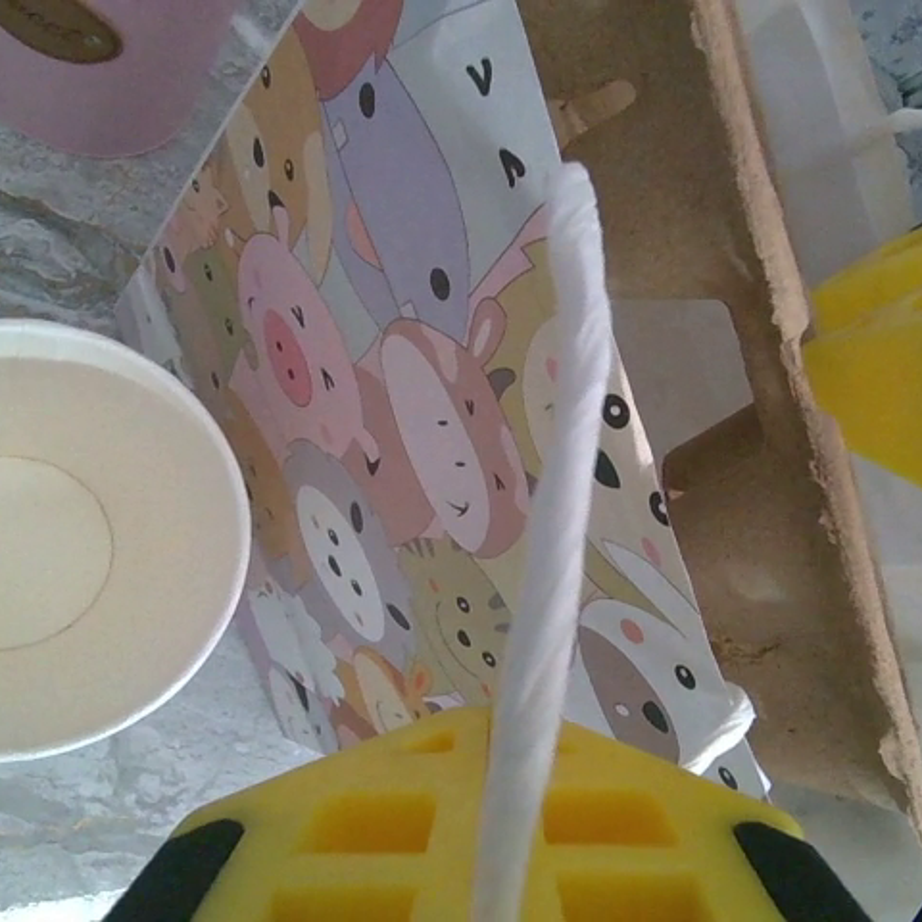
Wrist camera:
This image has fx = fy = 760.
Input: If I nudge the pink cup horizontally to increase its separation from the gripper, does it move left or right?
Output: Left
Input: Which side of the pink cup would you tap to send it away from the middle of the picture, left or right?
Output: Right
